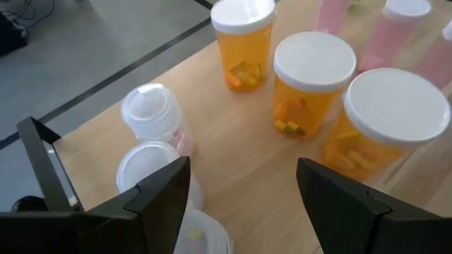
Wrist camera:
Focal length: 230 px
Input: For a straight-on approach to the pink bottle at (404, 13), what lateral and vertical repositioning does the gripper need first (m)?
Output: right by 0.110, up by 0.077
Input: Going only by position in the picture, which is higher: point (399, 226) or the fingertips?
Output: the fingertips
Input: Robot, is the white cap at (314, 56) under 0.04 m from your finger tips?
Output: no
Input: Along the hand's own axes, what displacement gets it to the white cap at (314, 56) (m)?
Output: right by 0.040, up by 0.050, forward by 0.040
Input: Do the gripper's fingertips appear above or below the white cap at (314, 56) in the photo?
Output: below
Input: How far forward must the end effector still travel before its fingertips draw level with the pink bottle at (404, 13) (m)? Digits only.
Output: 0.075
